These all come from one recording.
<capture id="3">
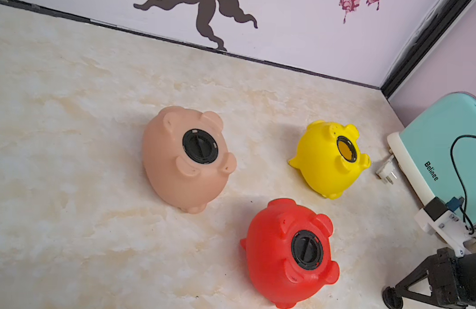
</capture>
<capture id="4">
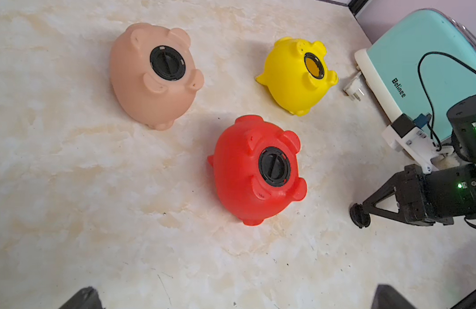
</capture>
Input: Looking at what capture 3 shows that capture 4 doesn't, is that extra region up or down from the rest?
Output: up
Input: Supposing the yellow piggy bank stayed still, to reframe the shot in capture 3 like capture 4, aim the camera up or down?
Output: down
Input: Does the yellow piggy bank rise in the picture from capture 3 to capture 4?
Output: yes
